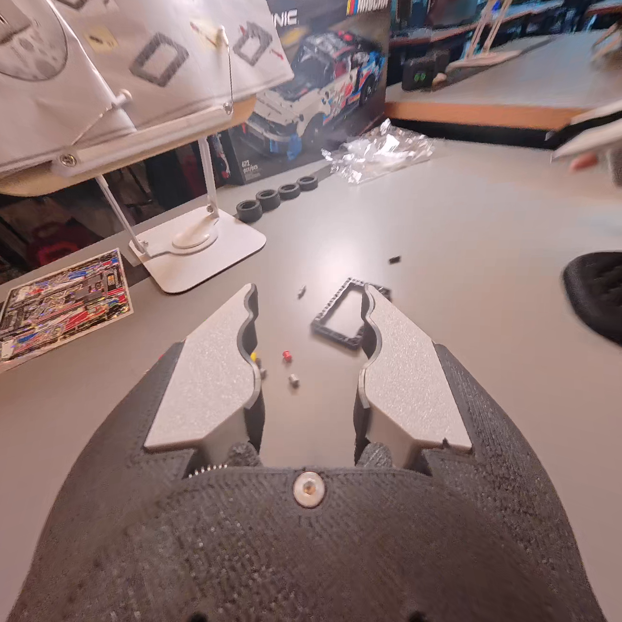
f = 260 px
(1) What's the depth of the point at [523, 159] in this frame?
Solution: 48.5 centimetres
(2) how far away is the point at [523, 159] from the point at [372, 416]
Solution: 64.2 centimetres
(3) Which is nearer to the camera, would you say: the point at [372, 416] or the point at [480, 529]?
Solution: the point at [480, 529]
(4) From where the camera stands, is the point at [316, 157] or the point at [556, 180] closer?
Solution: the point at [556, 180]
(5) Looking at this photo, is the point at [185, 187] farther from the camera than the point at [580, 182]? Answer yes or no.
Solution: yes
